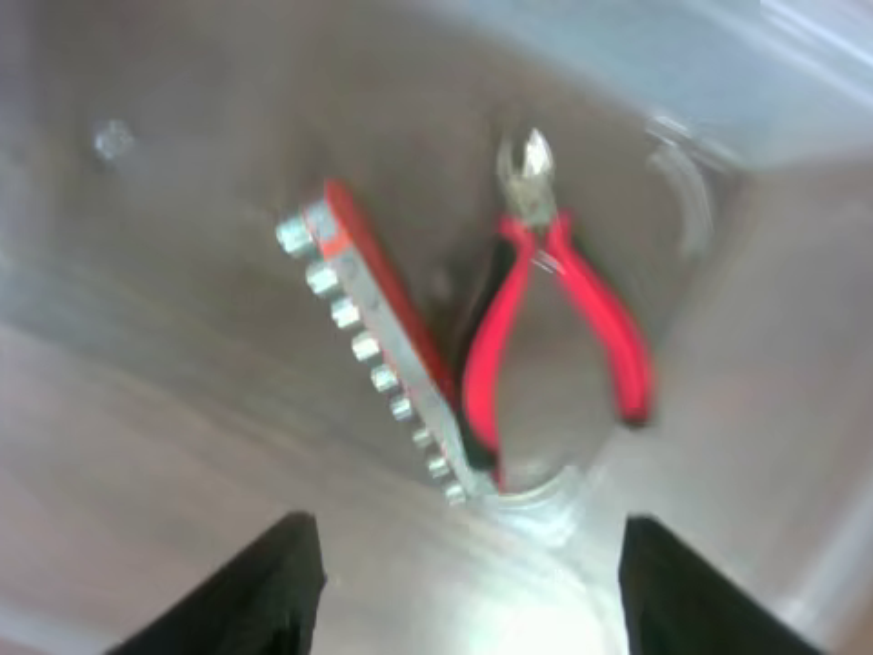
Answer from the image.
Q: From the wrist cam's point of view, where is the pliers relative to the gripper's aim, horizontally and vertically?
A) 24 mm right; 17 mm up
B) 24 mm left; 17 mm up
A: A
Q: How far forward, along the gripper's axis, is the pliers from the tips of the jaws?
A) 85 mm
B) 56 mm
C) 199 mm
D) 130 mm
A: D
